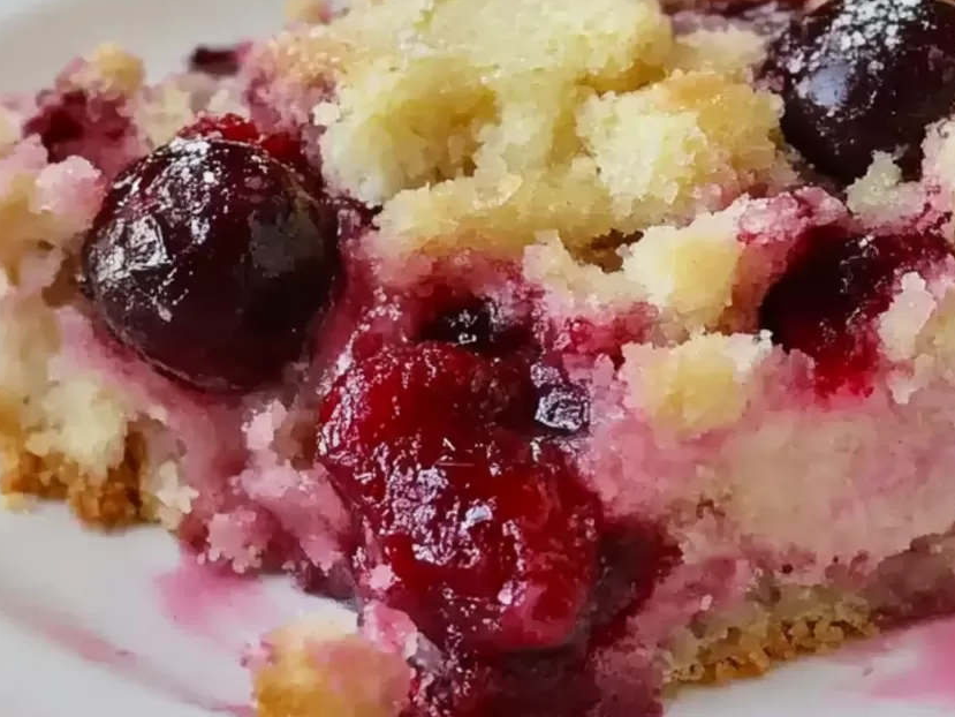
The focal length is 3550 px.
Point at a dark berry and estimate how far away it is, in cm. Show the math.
Position in the image: (212, 261)
Endpoints: (158, 151), (270, 379)
Span in the image = √((270 − 158)² + (379 − 151)²) = 254 px
Physical span ≈ 1.6 cm
Distance from the camera = focal length × physical span ÷ span in the image = 3550 × 1.6 ÷ 254 = 22.4 cm
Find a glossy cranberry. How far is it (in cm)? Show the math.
Position in the image: (462, 502)
Endpoints: (363, 360), (562, 642)
Span in the image = √((562 − 363)² + (642 − 360)²) = 345 px
Physical span ≈ 2.1 cm
Distance from the camera = focal length × physical span ÷ span in the image = 3550 × 2.1 ÷ 345 = 21.6 cm
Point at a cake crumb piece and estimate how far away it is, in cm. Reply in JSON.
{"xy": [330, 684], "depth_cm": 21.6}
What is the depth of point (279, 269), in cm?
22.7
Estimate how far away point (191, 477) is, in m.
0.23
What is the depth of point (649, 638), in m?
0.23
